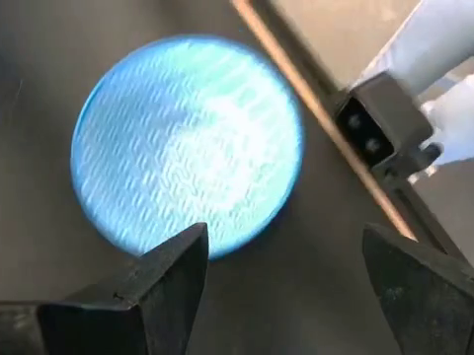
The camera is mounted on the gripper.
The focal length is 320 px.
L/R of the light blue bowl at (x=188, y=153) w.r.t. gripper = left
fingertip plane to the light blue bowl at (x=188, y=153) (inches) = 3.5
